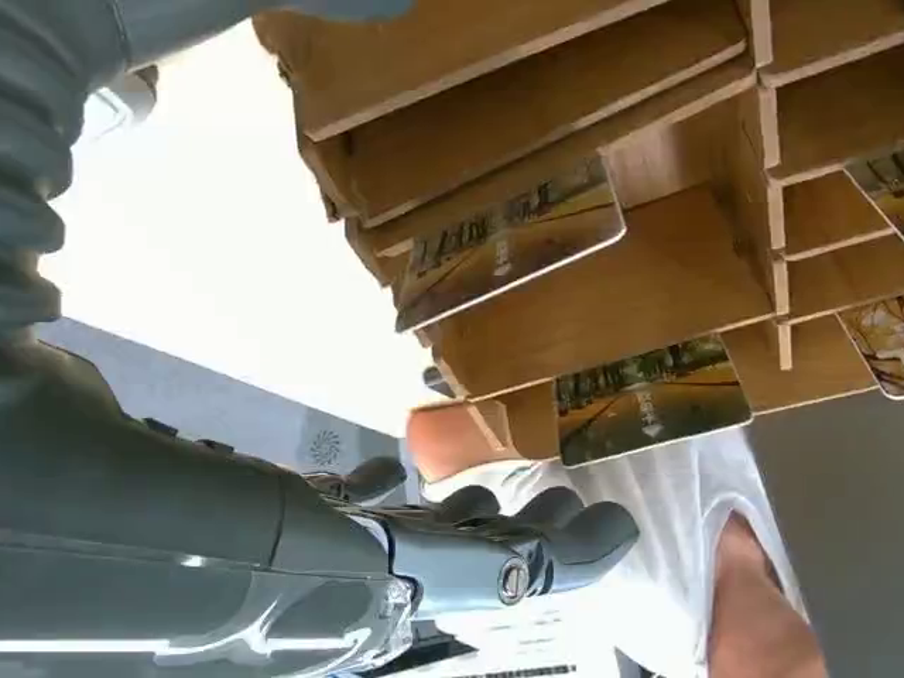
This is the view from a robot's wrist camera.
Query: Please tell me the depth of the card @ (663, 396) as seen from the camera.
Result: approximately 17.5 cm
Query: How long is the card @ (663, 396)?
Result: approximately 5.2 cm
